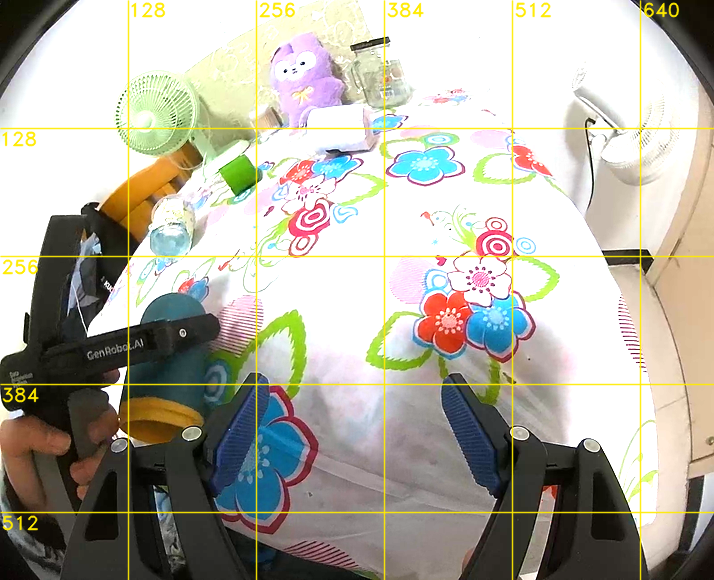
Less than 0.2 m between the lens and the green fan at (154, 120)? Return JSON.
{"result": false}
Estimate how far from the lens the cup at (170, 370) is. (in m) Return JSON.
{"result_m": 0.140}
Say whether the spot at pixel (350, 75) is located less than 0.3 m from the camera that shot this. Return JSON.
{"result": false}
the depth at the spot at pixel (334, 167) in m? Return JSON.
{"result_m": 0.296}
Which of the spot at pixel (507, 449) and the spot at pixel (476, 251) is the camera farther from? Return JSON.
{"result": "spot at pixel (476, 251)"}
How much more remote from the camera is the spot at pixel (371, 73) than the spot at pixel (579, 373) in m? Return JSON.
{"result_m": 0.250}
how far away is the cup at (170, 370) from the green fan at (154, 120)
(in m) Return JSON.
{"result_m": 0.538}
